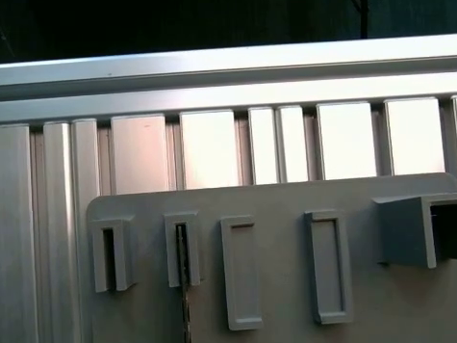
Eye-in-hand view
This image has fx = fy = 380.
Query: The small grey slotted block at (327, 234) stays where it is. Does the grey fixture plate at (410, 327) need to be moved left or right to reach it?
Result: Left
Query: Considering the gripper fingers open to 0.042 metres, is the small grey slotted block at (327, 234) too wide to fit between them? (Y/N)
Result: N
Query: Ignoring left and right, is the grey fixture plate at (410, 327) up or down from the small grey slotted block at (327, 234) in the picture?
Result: Down
